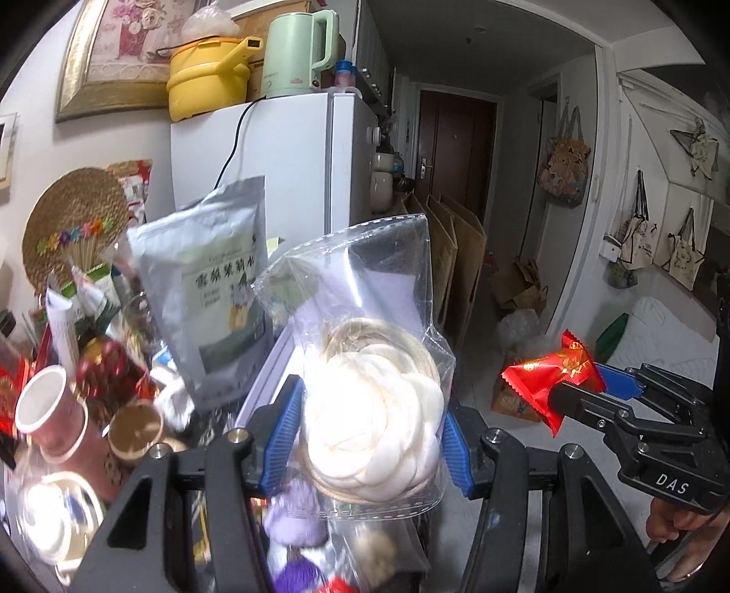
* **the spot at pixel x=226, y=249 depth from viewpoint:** 11.9 inches
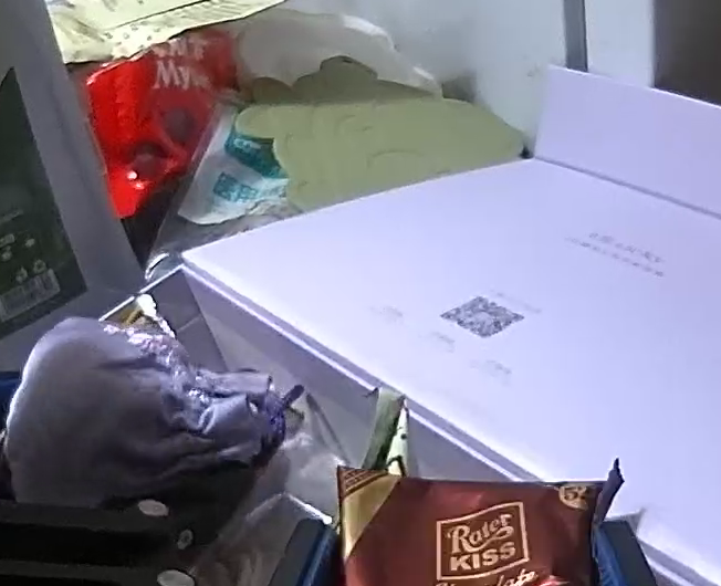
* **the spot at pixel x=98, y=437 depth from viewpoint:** 6.3 inches
